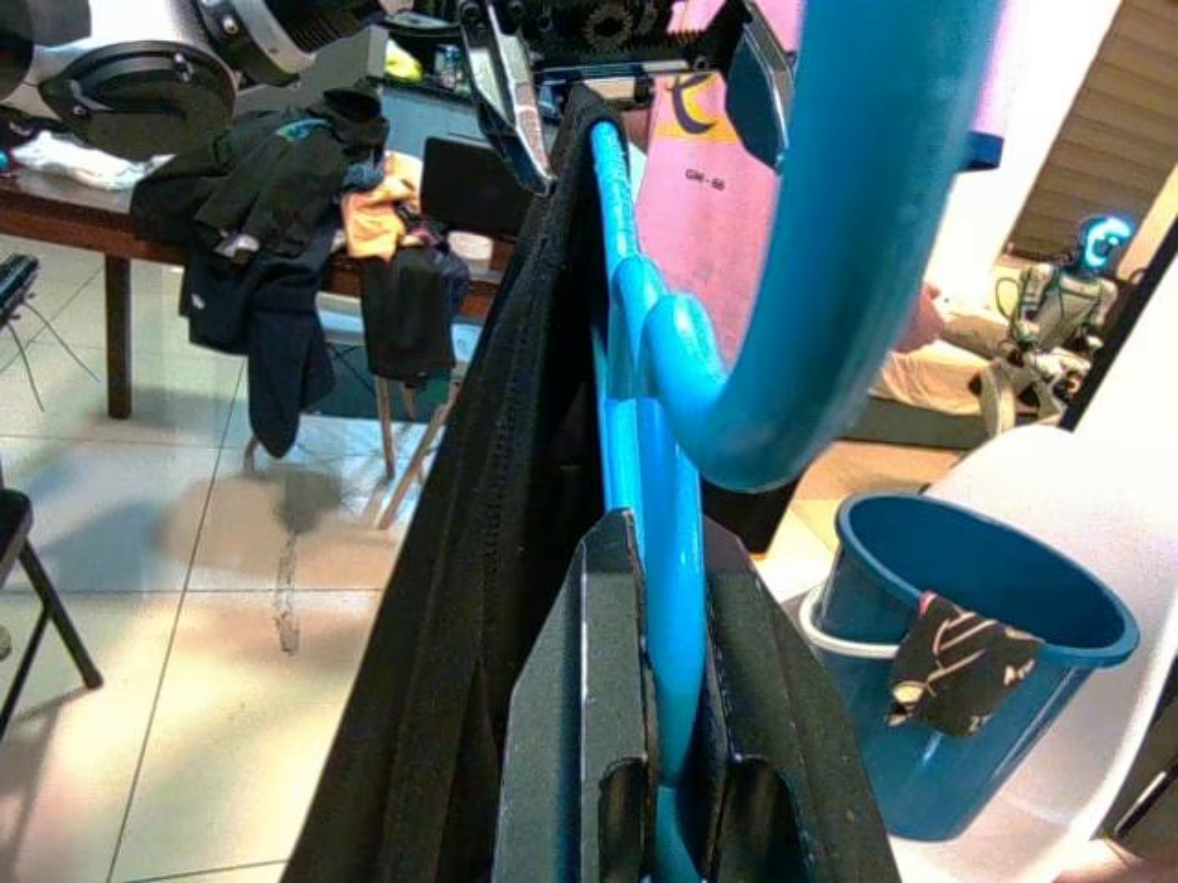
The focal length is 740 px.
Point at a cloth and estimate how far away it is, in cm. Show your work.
Location: (963, 661)
Endpoints: (937, 728), (983, 619)
Size in the image = √((983 - 937)² + (728 - 619)²) = 118 px
Physical size ≈ 9.4 cm
Depth = focal length × physical size / size in the image = 740 × 9.4 / 118 = 58.9 cm
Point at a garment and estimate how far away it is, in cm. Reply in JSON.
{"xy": [411, 295], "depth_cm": 125.0}
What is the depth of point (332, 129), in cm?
115.5
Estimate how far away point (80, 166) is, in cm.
116.0
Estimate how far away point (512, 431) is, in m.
0.14
